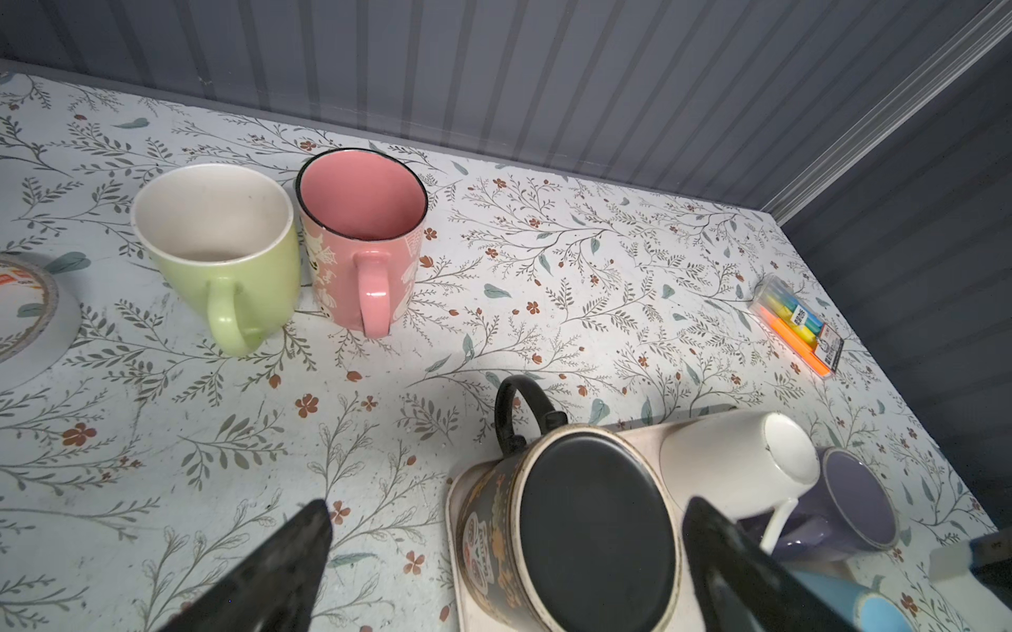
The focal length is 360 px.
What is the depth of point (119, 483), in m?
0.220
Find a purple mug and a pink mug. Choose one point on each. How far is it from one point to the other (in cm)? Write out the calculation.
Purple mug: at (841, 523), depth: about 27.9 cm
Pink mug: at (363, 198), depth: about 29.7 cm
Offset in the image plane: about 45.4 cm
Depth offset = 29.7 - 27.9 = 1.8 cm
Distance = sqrt(offset in the image plane^2 + depth offset^2) = sqrt(45.4^2 + 1.8^2) = 45.4 cm
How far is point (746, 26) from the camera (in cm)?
46.4
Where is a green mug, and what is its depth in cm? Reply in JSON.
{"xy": [212, 216], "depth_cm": 25.8}
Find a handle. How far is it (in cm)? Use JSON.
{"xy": [370, 262], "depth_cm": 22.9}
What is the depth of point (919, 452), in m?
0.496
